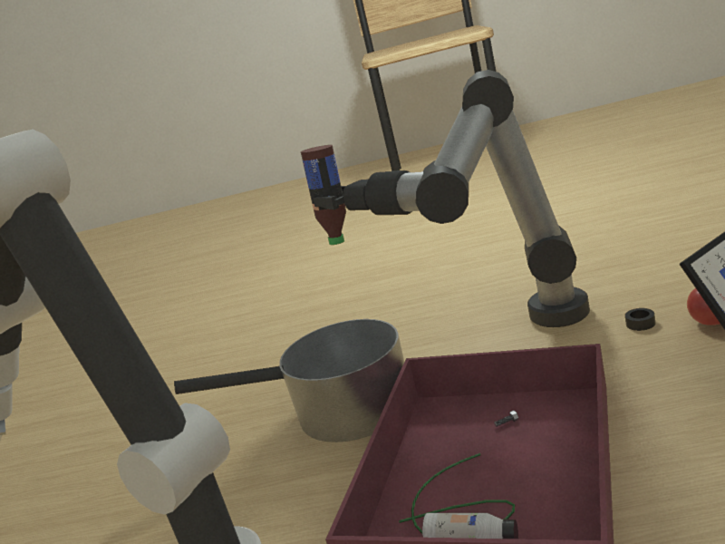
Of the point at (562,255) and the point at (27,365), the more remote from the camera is the point at (27,365).
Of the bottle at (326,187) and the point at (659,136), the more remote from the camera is the point at (659,136).
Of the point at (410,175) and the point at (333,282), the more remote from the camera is the point at (333,282).
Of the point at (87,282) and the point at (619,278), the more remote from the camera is the point at (619,278).
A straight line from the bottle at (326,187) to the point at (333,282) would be 0.55 m long.
